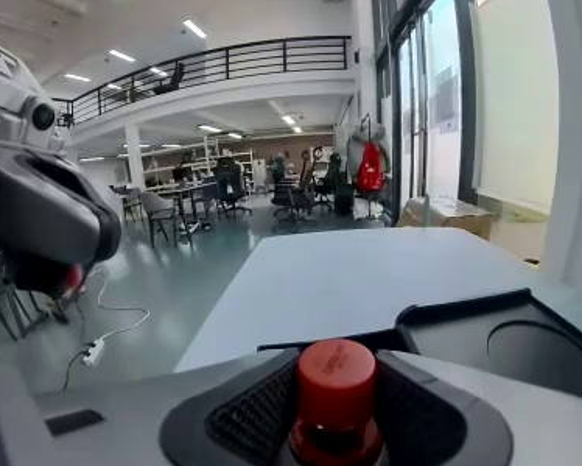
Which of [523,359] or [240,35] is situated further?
[240,35]

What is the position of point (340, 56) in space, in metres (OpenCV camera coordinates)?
(0.874, -3.710, 4.226)

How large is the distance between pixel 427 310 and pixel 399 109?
323.5cm

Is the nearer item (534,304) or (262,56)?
(534,304)

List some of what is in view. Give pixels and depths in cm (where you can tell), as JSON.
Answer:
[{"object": "box", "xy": [551, 353]}, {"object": "red cap", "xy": [335, 385], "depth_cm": 7.4}]

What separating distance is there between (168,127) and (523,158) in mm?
7085

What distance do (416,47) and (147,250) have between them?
14.334 feet

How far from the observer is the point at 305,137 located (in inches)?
232.26

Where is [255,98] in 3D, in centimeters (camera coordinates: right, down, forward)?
(-79.6, -274.0, 457.5)

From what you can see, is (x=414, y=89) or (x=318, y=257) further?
(x=414, y=89)

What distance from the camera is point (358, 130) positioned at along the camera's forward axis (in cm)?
291.1

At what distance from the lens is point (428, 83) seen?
5.527ft

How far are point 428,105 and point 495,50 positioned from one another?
0.906 m

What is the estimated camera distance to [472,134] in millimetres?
1178

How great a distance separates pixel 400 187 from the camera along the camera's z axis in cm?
285.6

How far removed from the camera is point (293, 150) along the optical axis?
6044 millimetres

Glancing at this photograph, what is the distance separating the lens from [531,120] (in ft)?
2.341

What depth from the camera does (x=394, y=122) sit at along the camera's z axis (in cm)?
272.9
